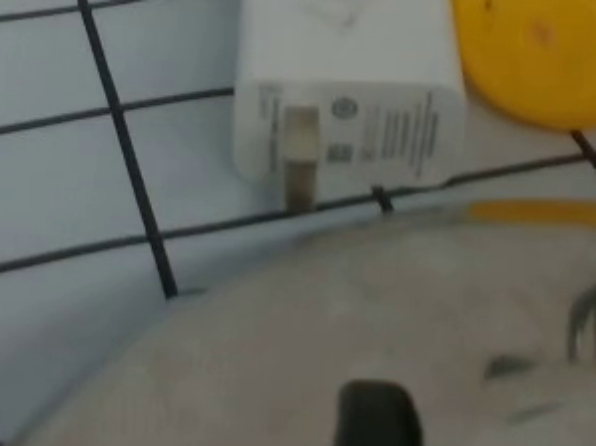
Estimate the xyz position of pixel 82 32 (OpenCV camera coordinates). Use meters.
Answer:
(-0.064, -0.056, 0.352)

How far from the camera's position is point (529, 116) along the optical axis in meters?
0.31

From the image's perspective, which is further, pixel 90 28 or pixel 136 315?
pixel 90 28

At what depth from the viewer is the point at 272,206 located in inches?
11.73

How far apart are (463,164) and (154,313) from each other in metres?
0.09

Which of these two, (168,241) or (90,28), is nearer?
(168,241)

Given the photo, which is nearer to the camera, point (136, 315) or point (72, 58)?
point (136, 315)

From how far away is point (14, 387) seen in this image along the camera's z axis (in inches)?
10.00

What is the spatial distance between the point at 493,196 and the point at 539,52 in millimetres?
38

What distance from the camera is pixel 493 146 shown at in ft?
1.04

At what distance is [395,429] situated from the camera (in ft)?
0.33

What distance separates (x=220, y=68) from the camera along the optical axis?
0.34 meters

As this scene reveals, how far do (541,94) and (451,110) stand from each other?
2.9 cm

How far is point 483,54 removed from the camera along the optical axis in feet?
1.01

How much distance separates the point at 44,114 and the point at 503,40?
12.3cm

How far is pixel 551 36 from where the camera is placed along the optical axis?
0.30 meters

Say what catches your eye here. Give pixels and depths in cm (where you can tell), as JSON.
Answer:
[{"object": "yellow ball", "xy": [573, 12], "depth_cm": 29.5}, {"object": "lid", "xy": [232, 435]}]

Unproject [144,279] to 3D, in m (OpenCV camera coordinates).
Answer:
(-0.036, 0.013, 0.278)
